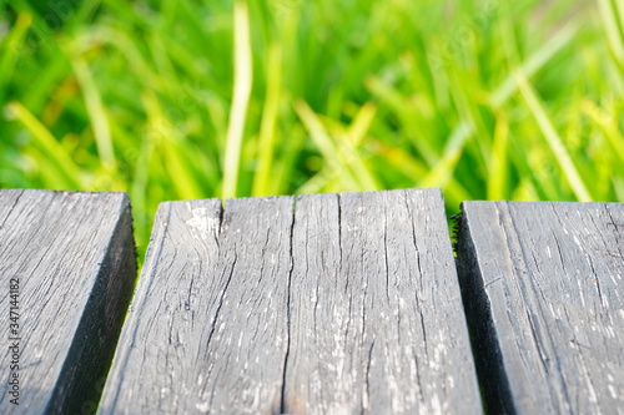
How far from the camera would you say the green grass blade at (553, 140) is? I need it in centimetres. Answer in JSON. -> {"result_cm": 65.5}
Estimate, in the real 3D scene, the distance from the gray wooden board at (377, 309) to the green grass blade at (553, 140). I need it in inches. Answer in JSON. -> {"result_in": 13.1}
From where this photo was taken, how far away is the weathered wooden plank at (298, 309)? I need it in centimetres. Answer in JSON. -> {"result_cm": 38.1}
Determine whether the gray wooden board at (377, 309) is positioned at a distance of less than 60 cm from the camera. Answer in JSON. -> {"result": true}
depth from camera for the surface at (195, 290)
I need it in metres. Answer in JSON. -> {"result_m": 0.392}
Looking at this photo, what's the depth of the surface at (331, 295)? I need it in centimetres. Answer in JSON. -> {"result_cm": 38.7}
